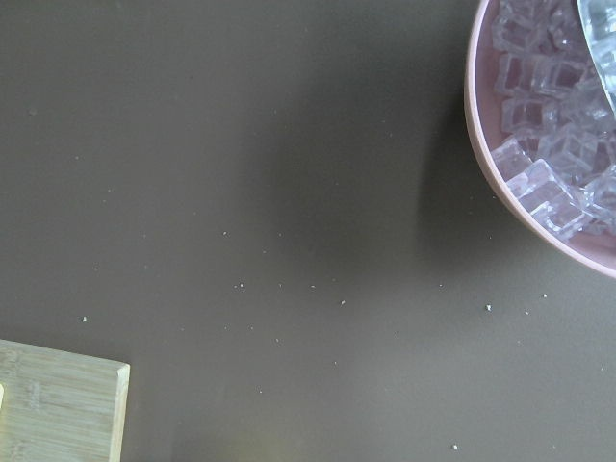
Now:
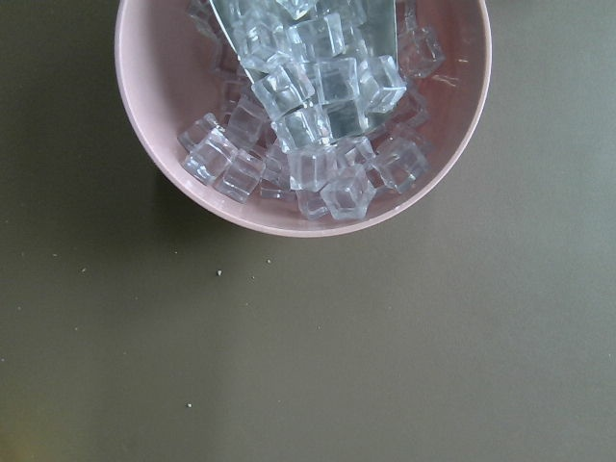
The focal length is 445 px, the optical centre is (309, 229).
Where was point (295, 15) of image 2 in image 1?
out of view
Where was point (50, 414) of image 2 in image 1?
[309, 448]
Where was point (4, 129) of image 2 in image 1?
[259, 156]
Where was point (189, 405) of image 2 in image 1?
[454, 447]
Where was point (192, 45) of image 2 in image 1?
[486, 61]
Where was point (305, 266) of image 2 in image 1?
[587, 301]
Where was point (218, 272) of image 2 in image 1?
[488, 307]
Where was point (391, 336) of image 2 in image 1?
out of view
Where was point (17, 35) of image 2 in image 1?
[271, 56]
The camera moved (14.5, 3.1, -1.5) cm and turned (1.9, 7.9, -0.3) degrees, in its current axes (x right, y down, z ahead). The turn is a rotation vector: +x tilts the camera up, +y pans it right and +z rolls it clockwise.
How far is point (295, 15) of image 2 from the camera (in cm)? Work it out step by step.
Match in image 1: out of view, so can't triangulate
Depth by eye ≈ 24.0 cm
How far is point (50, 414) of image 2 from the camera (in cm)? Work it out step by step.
Match in image 1: (309, 448)
Lens distortion: small
With the camera's turn undone = (309, 448) rotated by (-1.9, -7.9, 0.3) degrees = (245, 469)
Disparity in x = 245 - 50 = 195 px
Pixels from centre = 245 - 309 = -64 px
Depth = (focal length · move right - pixels from centre · move ahead) / disparity = (445 · 14.5 - (-64) · (-1.5)) / 195 = (6452.5 - 96) / 195 = 6356.5 / 195 = 32.6 cm
